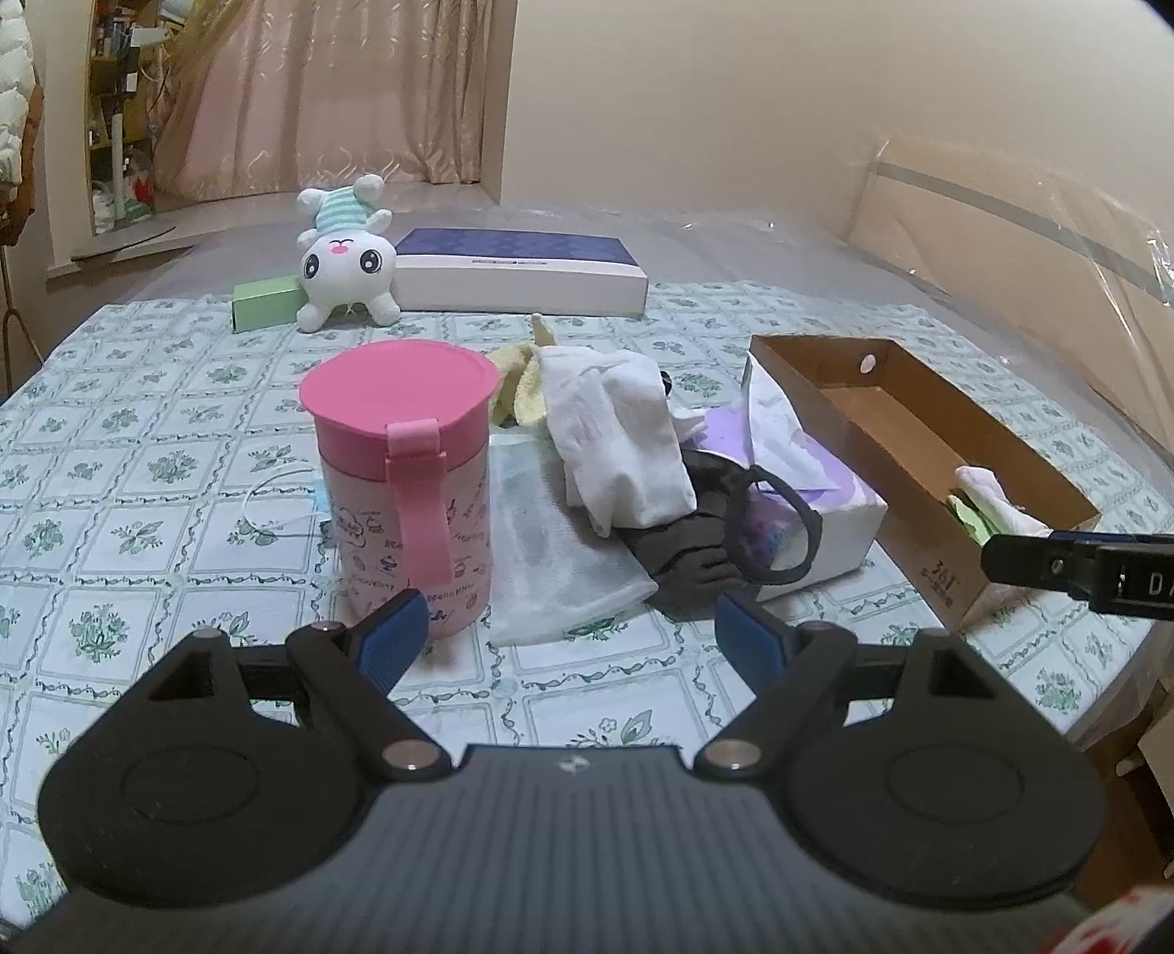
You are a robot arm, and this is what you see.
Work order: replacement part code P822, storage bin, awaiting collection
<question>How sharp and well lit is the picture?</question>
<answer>Evenly lit indoors, slightly soft and grainy</answer>
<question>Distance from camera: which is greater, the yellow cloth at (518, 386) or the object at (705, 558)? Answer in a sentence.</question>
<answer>Between the yellow cloth at (518, 386) and the object at (705, 558), the one lying at greater depth is the yellow cloth.</answer>
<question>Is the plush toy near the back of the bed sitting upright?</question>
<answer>No, the plush toy is upside down, with its head at the bottom.</answer>
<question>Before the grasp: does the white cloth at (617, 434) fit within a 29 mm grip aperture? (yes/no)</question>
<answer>no</answer>
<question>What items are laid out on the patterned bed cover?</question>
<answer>Lidded cup, plush toy, boxes, tissue pack, cloths, mesh bag</answer>
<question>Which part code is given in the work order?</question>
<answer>P822</answer>
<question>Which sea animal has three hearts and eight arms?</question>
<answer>An octopus has three hearts and eight arms.</answer>
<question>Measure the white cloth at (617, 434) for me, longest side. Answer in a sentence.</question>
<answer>Based on the photo, the length of the white cloth at (617, 434) is estimated at 112 mm.</answer>
